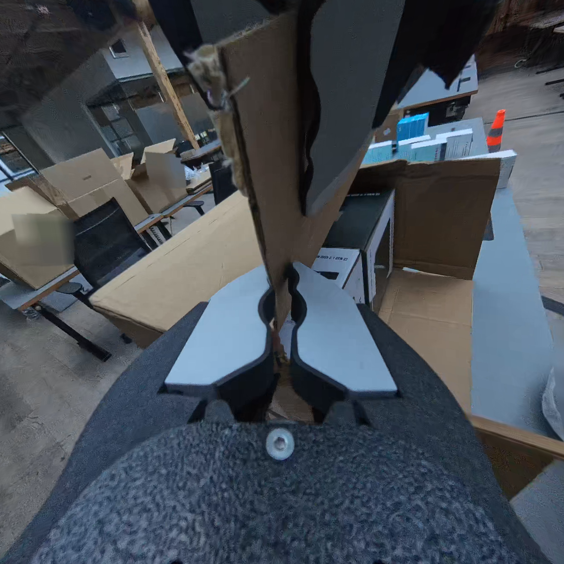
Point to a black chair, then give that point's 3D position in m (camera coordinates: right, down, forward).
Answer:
(107, 241), at (-1.164, -0.271, 1.575)

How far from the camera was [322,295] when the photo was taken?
3.85 inches

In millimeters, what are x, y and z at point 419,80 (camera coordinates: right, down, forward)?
(2150, -3159, 3712)

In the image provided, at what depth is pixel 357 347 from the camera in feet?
0.248

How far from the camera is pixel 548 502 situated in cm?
29.5

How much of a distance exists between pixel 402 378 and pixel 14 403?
10.192 feet

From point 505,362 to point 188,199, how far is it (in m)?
2.633

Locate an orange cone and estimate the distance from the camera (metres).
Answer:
(496, 131), 1.898 metres

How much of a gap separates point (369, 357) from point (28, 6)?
6240 millimetres

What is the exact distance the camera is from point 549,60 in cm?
495.2

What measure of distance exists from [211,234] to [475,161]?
1.581ft

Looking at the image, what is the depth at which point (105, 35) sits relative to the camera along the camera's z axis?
4.524 meters

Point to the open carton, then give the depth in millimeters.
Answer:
(427, 330), 504 millimeters

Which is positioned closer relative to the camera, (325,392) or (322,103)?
(325,392)

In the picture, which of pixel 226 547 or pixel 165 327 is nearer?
pixel 226 547

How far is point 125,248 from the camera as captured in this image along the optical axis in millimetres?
1712

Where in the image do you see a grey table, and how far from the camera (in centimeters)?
(513,290), 52.3 centimeters

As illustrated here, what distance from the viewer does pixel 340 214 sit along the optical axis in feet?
1.566

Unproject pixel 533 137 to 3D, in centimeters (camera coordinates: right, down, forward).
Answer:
(310.0, -177.5, 291.5)

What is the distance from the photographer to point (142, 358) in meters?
0.070

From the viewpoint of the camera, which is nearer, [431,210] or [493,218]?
[431,210]
